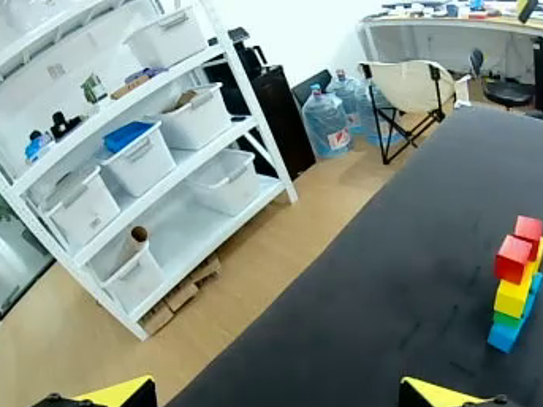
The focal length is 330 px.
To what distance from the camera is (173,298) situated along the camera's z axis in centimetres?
153.4

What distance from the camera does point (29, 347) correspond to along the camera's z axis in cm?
169.8

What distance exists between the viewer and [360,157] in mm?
2044

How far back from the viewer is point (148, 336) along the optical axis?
4.750 feet

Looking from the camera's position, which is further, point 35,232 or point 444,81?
point 444,81

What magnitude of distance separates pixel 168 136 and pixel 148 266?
62.0cm

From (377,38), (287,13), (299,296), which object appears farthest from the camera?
(377,38)

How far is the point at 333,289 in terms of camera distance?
431mm

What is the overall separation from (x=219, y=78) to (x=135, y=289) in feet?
3.871

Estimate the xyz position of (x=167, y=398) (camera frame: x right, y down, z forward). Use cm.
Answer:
(-43.6, 77.7, 114.2)

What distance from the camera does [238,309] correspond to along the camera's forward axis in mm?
1411

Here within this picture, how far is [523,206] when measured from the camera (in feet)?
1.363

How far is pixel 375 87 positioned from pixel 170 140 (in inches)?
42.54

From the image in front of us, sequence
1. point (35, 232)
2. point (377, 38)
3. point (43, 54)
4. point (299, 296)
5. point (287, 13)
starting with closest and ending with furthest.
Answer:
point (299, 296)
point (35, 232)
point (43, 54)
point (287, 13)
point (377, 38)

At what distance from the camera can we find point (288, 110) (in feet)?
6.309

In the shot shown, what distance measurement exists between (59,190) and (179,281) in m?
0.708

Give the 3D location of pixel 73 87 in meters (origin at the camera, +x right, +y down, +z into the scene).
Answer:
(-0.974, -0.620, 1.393)

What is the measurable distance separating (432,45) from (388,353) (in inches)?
127.34

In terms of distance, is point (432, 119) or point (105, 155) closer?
point (105, 155)

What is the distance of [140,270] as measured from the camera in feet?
4.591

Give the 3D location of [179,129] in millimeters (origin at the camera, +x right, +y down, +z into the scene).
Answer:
(-406, -342, 1436)

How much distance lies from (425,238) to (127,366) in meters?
1.459
